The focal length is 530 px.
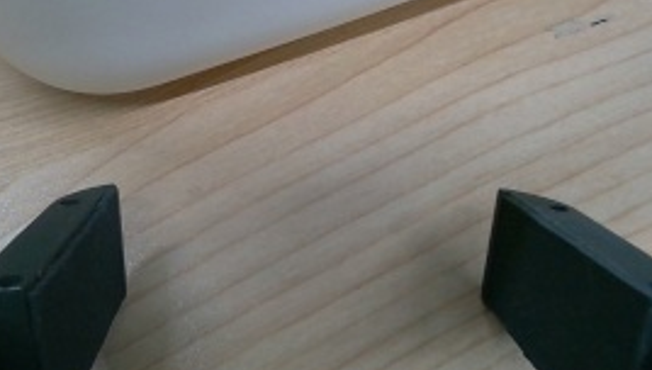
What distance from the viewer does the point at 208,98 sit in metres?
0.126

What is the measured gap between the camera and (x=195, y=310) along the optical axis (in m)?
0.101

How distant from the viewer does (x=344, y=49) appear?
0.455 feet

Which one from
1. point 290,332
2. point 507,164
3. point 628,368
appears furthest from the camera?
point 507,164

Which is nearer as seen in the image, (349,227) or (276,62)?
(349,227)

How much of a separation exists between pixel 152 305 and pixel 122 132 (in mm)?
42

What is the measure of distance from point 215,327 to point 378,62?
0.078 meters

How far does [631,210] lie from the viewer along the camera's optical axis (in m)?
0.124

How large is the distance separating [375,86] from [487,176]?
34 millimetres

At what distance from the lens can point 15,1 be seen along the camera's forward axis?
0.301 feet

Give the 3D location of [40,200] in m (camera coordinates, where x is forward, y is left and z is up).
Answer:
(0.107, 0.062, -0.003)

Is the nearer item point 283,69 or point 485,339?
point 485,339

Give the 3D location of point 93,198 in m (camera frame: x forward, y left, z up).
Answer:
(0.083, 0.038, -0.002)

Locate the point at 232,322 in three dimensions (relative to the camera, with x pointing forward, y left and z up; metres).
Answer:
(0.101, 0.018, -0.027)

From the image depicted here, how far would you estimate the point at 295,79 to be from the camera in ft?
0.433

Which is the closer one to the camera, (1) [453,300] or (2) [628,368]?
(2) [628,368]

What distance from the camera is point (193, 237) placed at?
0.354ft

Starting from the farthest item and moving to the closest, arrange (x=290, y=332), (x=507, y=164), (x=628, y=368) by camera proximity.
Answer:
1. (x=507, y=164)
2. (x=290, y=332)
3. (x=628, y=368)

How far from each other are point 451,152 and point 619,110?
0.147 feet

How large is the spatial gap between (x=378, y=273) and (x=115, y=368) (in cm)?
5.4

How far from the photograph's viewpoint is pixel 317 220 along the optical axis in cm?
11.4

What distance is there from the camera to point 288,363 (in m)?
0.098

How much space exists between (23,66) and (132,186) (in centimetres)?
3.5
